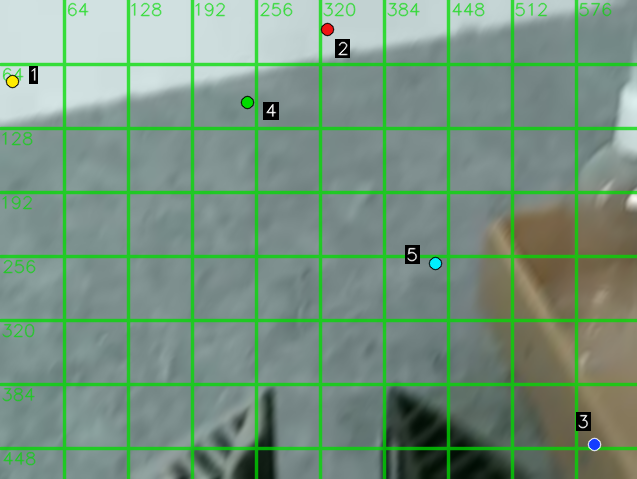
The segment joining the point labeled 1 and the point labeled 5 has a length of 235 mm.
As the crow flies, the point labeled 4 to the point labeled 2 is 66 mm.
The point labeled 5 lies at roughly 349 mm from the camera.
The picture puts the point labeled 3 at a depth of 258 mm.
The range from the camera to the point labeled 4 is 427 mm.
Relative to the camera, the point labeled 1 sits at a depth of 436 mm.
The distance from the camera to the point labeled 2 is 455 mm.
